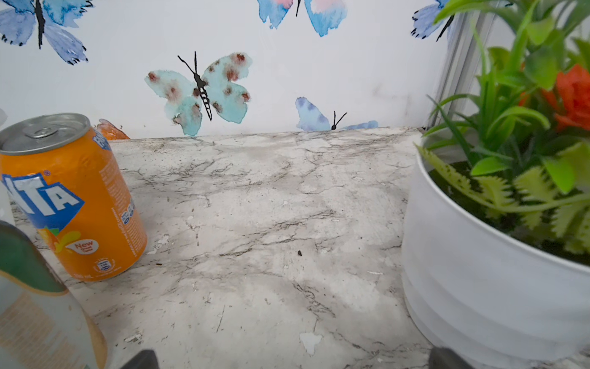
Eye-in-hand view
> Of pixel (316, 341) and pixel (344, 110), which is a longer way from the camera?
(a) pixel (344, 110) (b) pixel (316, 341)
a
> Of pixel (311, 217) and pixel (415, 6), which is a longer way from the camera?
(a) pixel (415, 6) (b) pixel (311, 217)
a
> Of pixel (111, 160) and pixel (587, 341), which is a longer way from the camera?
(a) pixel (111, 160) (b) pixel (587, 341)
a
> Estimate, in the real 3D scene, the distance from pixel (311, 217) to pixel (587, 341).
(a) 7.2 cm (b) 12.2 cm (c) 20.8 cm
c
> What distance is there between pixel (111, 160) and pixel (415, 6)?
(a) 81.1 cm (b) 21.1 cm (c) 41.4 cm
c
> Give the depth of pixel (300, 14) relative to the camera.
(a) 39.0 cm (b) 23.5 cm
a
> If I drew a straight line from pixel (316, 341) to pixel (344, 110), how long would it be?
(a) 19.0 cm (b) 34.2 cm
b
